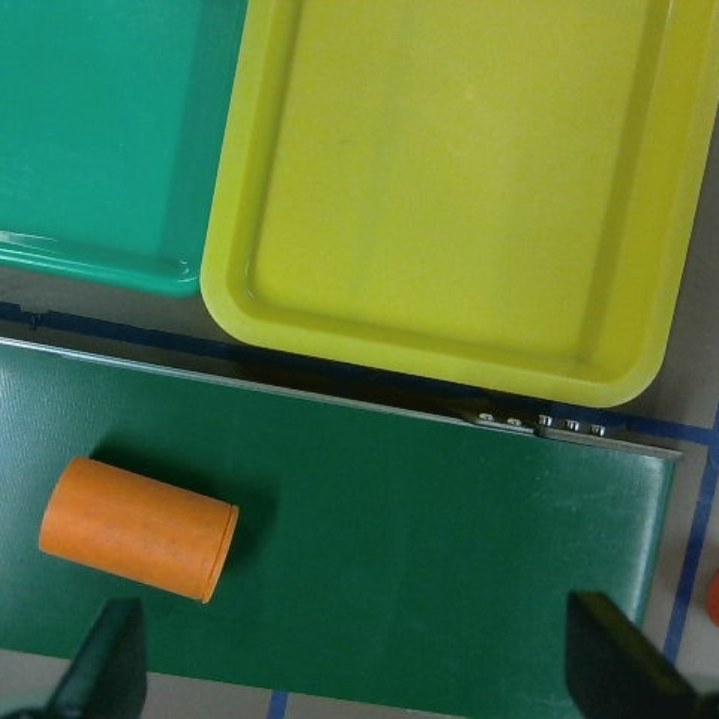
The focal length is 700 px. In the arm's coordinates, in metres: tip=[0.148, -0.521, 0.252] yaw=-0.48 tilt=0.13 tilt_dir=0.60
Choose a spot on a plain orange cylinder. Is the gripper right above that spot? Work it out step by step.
Plain orange cylinder: pixel (113, 520)
Going straight down, the gripper lands at: (302, 477)
Offset right in the image: about -0.087 m
Offset up in the image: about -0.013 m
Image right, in the arm's axes = (cos(yaw), sin(yaw)) = (cos(-0.48), sin(-0.48)) = (0.887, -0.462)
Image up, in the arm's axes = (-sin(yaw), cos(yaw)) = (0.462, 0.887)
Move = offset right * image right + offset up * image up = -0.087 * (0.887, -0.462) + (-0.013) * (0.462, 0.887) = (-0.083, 0.029) m
Target = tip + move = (0.148, -0.521) + (-0.083, 0.029) = (0.065, -0.492) m
Length of the move = sqrt((-0.083)^2 + 0.029^2) = 0.088 m
Lined up (within 0.02 m)? 0.088 >= 0.02, so no
